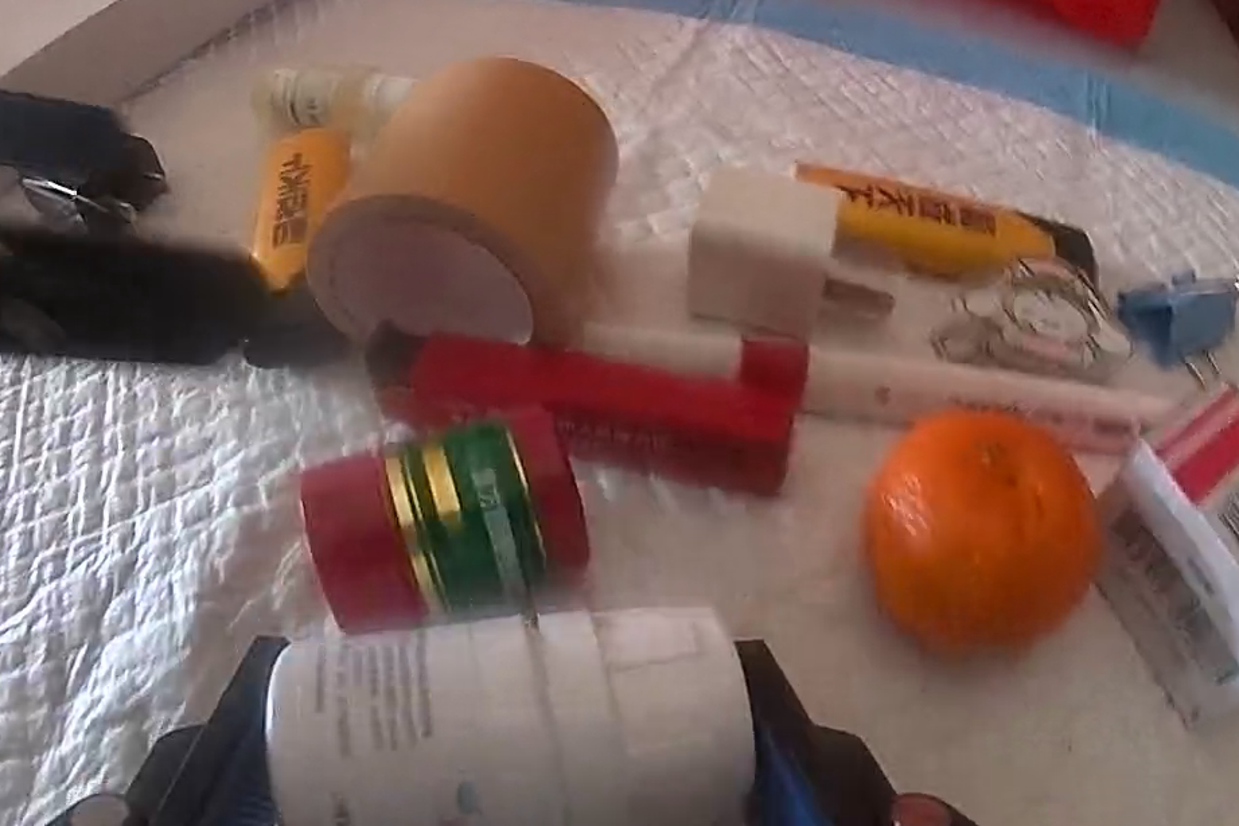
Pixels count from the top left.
### Is the width of the tan tape roll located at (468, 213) smaller than 8cm?
yes

### As seen in the frame, should the white pill bottle be carried up or down to reach the tan tape roll?
up

